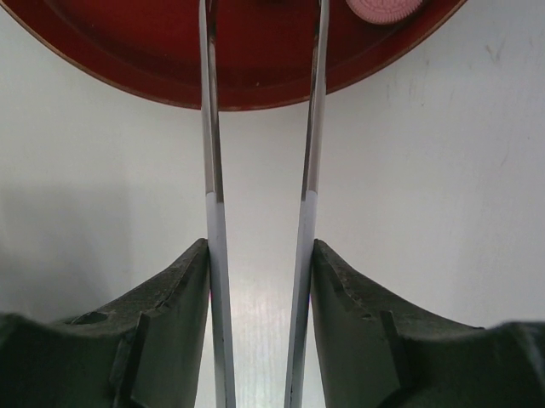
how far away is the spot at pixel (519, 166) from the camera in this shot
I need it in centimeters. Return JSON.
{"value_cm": 22.2}
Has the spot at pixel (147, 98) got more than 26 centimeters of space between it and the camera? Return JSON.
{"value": false}
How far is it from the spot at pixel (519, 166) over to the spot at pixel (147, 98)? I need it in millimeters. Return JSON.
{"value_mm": 219}
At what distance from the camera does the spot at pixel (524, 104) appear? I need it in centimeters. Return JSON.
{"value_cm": 21.2}
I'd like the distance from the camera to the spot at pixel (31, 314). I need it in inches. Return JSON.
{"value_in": 10.4}
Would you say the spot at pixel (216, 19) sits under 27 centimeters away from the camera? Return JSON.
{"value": true}
